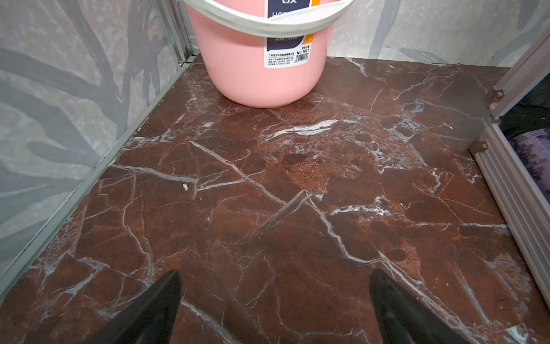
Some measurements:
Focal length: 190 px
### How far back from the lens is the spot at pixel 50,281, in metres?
The depth is 0.154 metres.

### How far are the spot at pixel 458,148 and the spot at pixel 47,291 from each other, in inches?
approx 16.3 inches

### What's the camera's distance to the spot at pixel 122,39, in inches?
The camera is 11.9 inches from the spot at pixel 122,39.

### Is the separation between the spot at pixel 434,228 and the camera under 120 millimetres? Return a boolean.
false

